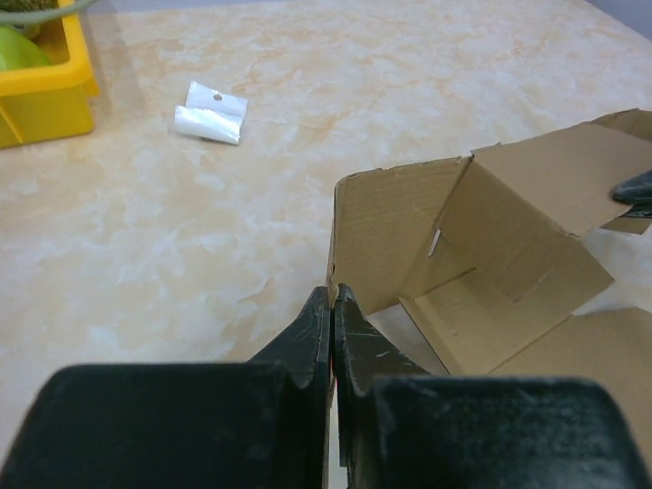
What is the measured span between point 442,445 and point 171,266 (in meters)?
0.26

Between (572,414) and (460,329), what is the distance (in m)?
0.23

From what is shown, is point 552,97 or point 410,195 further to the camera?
point 552,97

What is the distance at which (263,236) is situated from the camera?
28.2cm

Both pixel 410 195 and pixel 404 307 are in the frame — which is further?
pixel 404 307

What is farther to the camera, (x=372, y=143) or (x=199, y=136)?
(x=372, y=143)

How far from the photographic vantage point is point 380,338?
94mm

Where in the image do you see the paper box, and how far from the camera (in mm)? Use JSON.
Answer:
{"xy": [489, 255], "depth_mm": 186}

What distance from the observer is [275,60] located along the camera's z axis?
419mm

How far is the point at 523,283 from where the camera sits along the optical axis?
0.18m

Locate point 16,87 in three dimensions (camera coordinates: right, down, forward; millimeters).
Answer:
(-209, -105, 262)

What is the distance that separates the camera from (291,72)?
408 mm

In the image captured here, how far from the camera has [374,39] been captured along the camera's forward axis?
47.1cm

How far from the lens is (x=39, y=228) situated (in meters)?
0.26

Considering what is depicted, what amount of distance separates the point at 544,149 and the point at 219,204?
0.703ft

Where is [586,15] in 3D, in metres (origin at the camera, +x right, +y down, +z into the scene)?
(0.382, -0.344, 0.589)

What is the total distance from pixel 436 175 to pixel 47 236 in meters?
0.25

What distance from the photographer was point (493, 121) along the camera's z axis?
39.7cm
